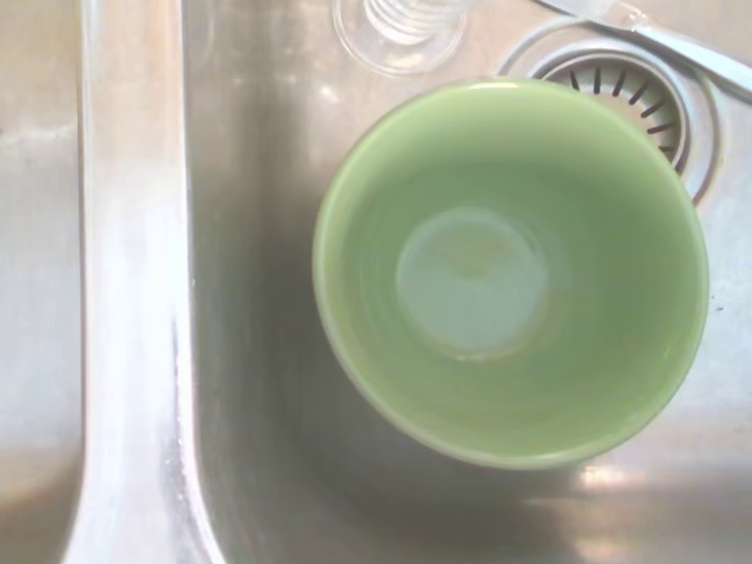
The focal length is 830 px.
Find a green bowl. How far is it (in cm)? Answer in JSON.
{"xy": [511, 275], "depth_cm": 39.6}
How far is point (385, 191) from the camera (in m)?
0.355
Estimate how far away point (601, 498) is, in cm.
39.2
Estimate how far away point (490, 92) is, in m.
0.332
